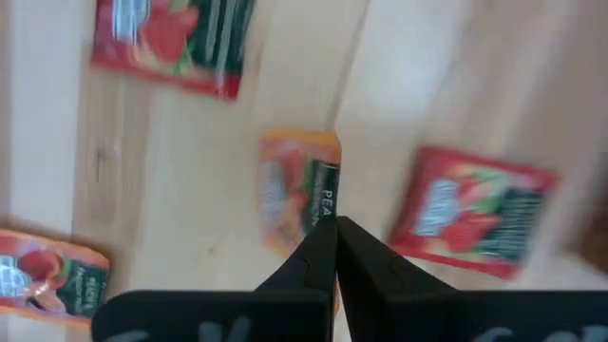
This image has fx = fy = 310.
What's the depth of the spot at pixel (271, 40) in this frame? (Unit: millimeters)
Approximately 146 mm.
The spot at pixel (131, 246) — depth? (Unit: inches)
Approximately 7.0 in.
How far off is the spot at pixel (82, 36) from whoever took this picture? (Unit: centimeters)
Approximately 14.8 cm.
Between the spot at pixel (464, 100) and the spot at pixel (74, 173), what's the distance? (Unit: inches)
Approximately 8.2 in.
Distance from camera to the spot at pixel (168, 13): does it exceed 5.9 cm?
Yes.
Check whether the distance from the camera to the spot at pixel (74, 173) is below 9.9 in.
Yes.
